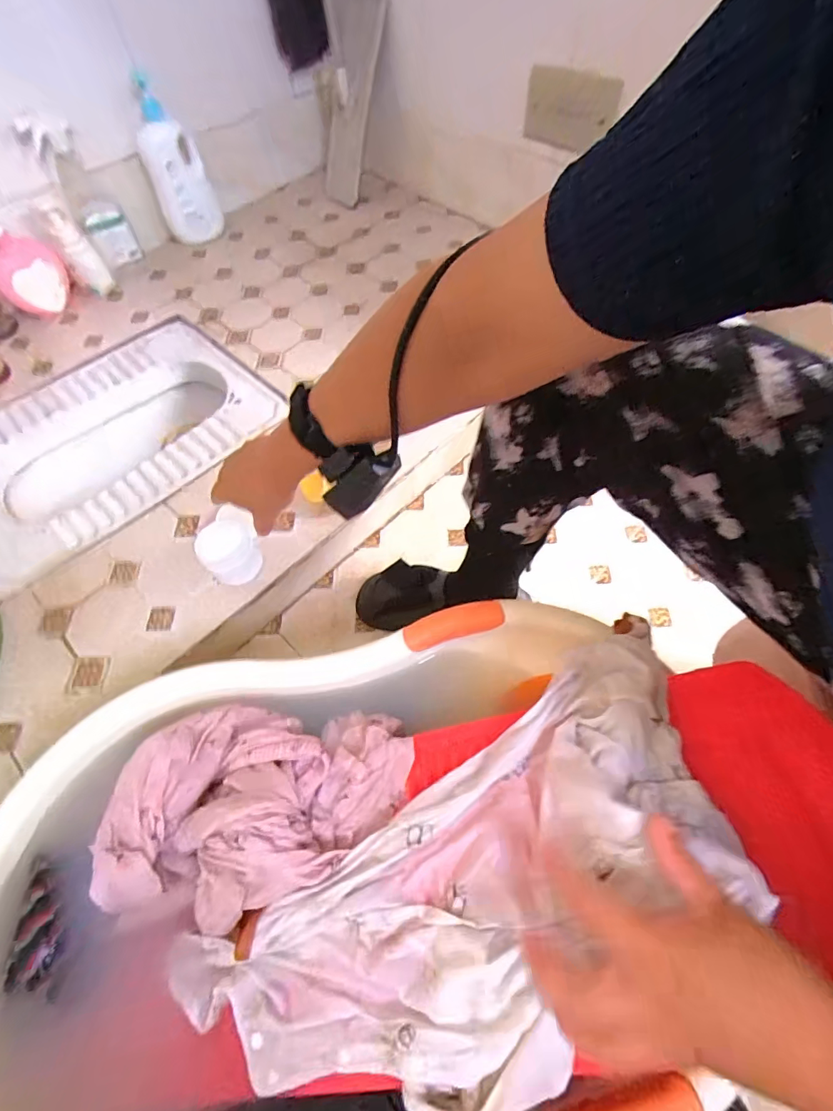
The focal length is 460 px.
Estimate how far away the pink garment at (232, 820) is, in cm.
37.5
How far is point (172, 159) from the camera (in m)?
0.854
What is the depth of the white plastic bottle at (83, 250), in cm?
87.7
